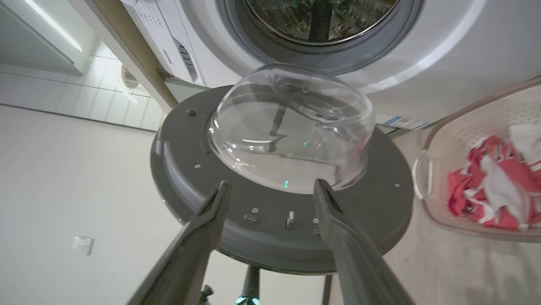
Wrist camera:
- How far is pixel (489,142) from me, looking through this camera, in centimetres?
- I'd say 41.8 cm.
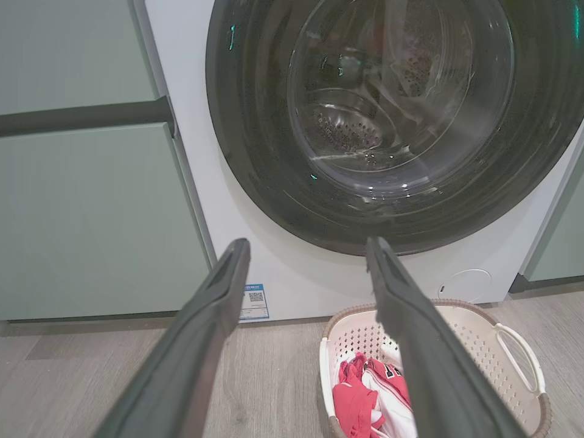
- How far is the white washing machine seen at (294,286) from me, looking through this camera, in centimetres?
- I'd say 61.0 cm.
